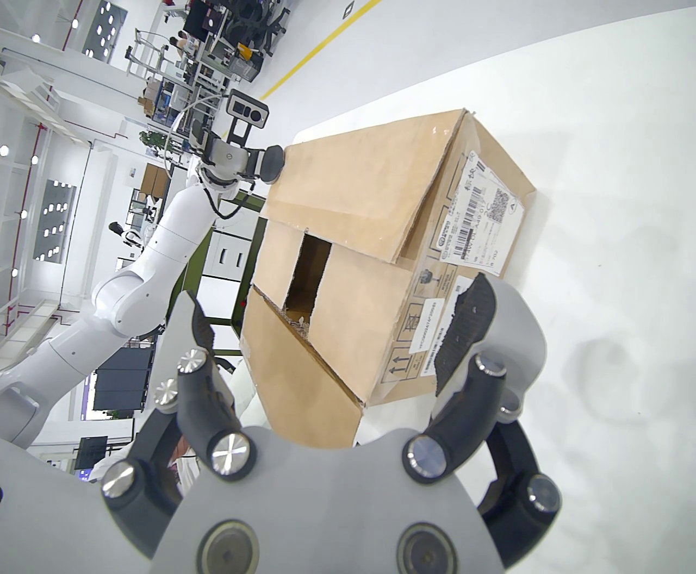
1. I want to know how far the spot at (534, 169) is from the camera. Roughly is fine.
0.27 metres.
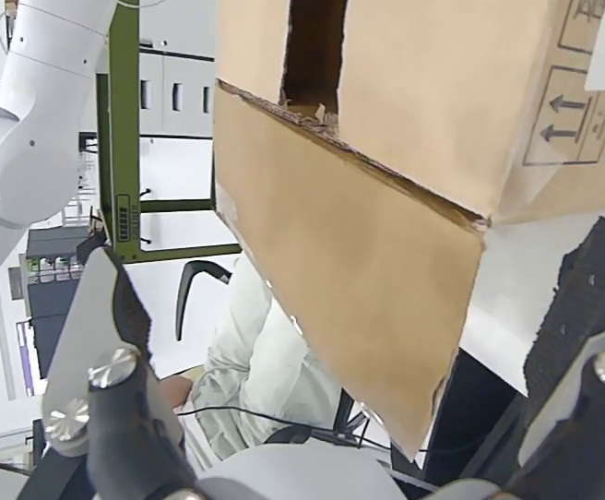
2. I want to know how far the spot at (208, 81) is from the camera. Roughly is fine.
1.87 metres.
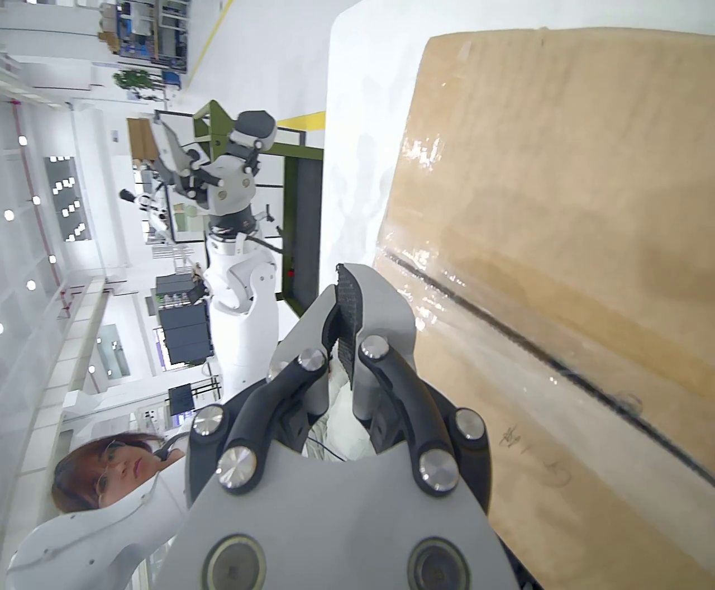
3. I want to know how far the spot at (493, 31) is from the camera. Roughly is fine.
0.10 metres.
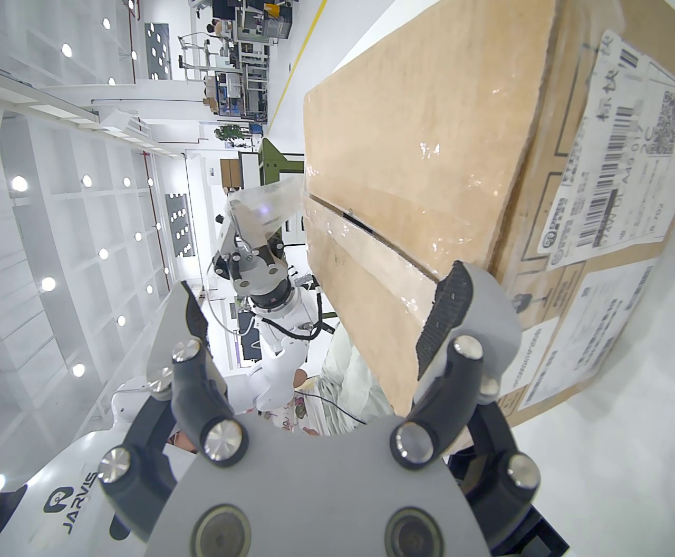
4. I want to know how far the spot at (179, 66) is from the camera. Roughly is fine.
4.96 metres.
